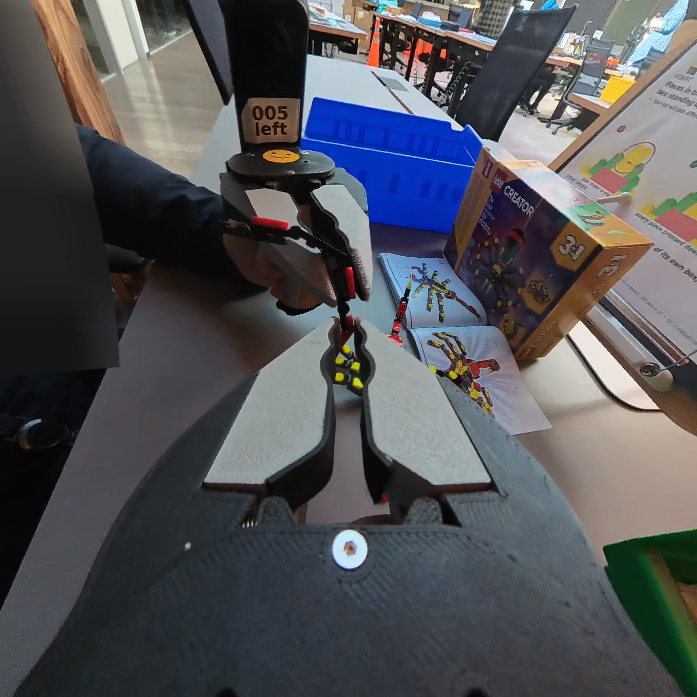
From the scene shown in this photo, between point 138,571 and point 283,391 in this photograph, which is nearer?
point 138,571

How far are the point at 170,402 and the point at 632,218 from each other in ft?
1.483

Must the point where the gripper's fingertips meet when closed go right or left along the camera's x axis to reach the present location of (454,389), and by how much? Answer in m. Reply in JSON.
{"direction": "right", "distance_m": 0.033}

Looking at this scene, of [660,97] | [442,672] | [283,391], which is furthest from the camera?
[660,97]

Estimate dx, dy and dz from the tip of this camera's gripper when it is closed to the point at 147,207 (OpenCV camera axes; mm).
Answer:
(-201, -127, 140)

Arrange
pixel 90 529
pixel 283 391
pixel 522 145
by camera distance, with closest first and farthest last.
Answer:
pixel 283 391, pixel 90 529, pixel 522 145

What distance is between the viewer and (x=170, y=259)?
1.076 feet

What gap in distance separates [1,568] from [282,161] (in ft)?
1.287

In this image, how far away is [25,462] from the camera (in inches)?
9.73

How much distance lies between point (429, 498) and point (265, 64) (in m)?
0.238

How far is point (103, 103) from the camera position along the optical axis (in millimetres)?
837

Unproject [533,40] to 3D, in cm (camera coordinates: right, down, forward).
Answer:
(70.9, -118.1, 112.3)

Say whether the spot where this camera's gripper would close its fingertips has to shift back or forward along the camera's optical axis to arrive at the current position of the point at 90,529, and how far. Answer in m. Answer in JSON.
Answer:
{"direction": "forward", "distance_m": 0.027}

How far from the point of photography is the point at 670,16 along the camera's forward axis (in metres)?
3.380

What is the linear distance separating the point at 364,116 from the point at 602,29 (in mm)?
6594

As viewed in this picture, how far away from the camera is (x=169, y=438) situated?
219mm

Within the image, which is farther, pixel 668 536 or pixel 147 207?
pixel 147 207

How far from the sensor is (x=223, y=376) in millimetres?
258

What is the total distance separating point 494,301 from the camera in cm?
32.9

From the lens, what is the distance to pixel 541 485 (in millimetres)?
64

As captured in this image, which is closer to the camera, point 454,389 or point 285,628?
point 285,628

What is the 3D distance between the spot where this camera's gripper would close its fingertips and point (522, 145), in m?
4.720

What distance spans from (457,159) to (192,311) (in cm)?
53.6

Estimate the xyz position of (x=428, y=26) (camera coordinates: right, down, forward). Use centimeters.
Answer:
(91.3, -366.9, 333.4)

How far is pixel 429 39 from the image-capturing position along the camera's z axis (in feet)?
11.880

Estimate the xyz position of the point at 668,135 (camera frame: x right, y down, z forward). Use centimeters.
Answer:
(29.9, -19.9, 27.3)

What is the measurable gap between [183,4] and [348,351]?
1.043 m
